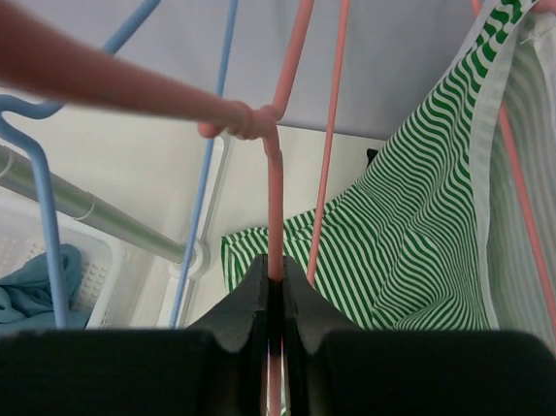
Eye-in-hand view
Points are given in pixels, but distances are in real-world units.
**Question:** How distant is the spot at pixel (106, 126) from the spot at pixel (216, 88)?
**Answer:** Approximately 22.8 centimetres

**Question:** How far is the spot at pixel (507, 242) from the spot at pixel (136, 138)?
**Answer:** Approximately 54.9 centimetres

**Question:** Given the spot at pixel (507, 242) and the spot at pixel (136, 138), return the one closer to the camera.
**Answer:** The spot at pixel (507, 242)

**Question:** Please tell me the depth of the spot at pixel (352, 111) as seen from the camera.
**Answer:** Approximately 49.9 centimetres

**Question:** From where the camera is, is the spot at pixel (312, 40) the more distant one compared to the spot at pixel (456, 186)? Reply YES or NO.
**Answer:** YES

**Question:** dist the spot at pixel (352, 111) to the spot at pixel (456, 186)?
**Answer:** Approximately 27.1 centimetres

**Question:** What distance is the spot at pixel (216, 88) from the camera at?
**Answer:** Approximately 51.7 centimetres

